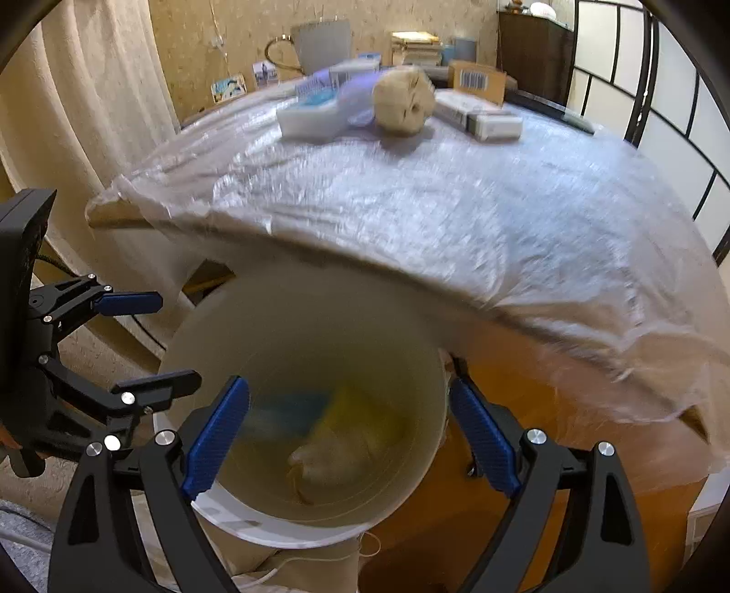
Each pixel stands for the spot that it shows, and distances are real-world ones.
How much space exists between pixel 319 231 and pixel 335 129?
122 mm

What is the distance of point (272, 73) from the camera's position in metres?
1.04

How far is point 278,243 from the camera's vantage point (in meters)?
0.12

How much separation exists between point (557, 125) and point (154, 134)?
125.2 centimetres

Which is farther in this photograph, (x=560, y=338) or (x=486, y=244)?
(x=486, y=244)

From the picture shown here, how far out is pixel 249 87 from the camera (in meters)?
1.06

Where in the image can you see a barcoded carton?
(477, 79)

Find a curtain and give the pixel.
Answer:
(91, 114)

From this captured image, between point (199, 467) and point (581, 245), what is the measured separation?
182 mm

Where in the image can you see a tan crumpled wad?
(329, 461)

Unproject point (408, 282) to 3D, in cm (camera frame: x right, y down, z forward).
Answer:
(2.1, -0.9, 10.5)

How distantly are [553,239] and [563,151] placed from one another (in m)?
0.15

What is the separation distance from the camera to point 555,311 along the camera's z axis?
0.09 m

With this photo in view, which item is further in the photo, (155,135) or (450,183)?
(155,135)

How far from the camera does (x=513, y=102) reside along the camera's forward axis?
24.0cm

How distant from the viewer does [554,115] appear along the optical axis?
0.715ft

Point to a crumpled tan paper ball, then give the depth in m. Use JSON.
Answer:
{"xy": [404, 101], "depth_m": 0.154}

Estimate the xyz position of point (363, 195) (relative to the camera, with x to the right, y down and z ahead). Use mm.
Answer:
(6, -56, 134)

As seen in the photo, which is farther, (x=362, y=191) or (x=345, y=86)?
(x=345, y=86)

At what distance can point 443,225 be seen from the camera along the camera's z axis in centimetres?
11.7

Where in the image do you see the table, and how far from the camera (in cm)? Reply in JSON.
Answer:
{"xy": [410, 205], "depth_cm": 12.7}

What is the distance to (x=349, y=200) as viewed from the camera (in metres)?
0.13
